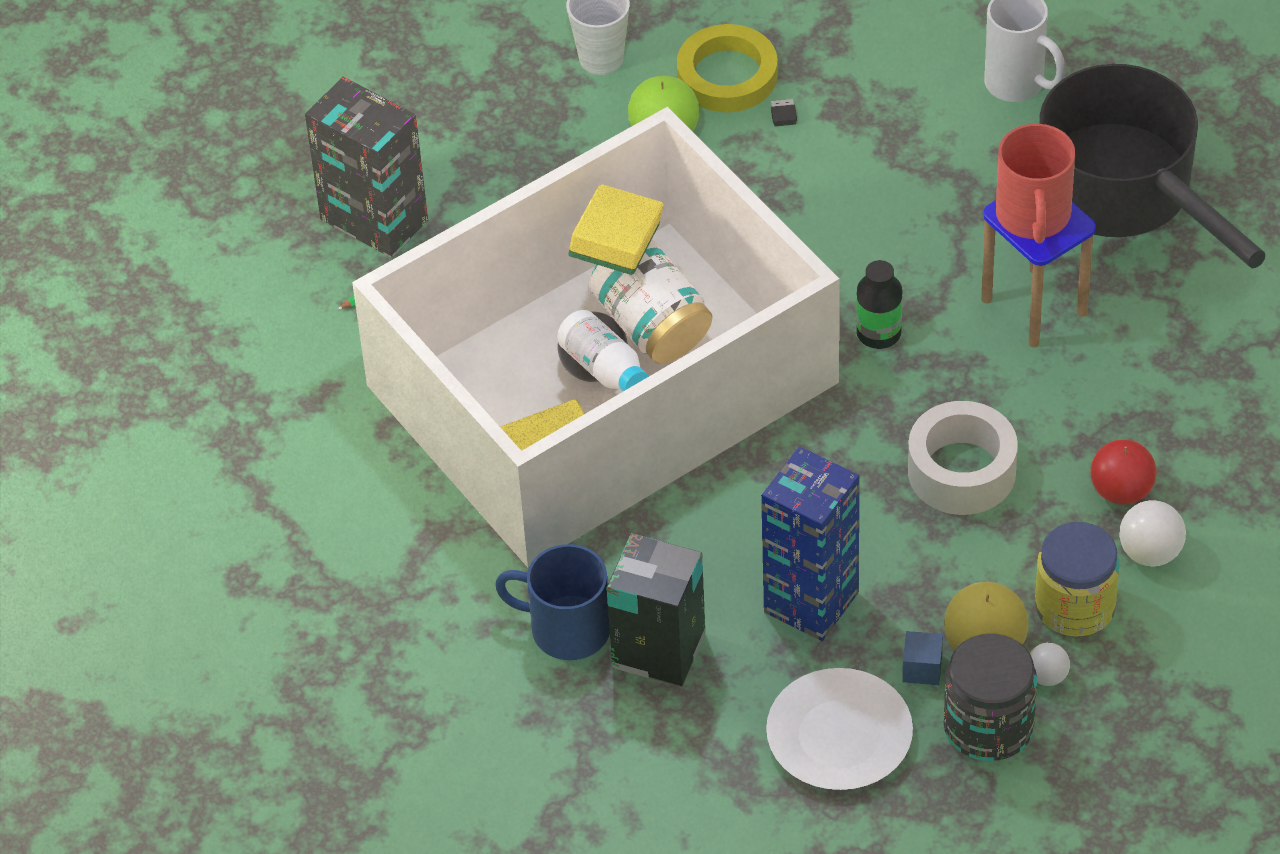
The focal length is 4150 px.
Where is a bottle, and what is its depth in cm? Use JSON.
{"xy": [879, 306], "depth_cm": 434.9}
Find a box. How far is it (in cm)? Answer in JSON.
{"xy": [656, 609], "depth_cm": 405.2}
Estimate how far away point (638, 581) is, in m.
4.05
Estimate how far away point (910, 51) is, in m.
4.67
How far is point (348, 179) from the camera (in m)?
4.45
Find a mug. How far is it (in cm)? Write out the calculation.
Position in the image: (1018, 50)
Opposite edges: (986, 51), (1059, 51)
Apparent span = 1059 − 986 = 73 px
Actual span ≈ 8.2 cm
Distance = focal length × actual span / apparent span = 4150 × 8.2 / 73 = 466.2 cm
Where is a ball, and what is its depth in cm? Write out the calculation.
Position in the image: (1152, 533)
Opposite edges: (1129, 510), (1175, 556)
Apparent span = √((1175 − 1129)² + (556 − 510)²) = 65 px
Actual span ≈ 6.5 cm
Distance = focal length × actual span / apparent span = 4150 × 6.5 / 65 = 415.0 cm
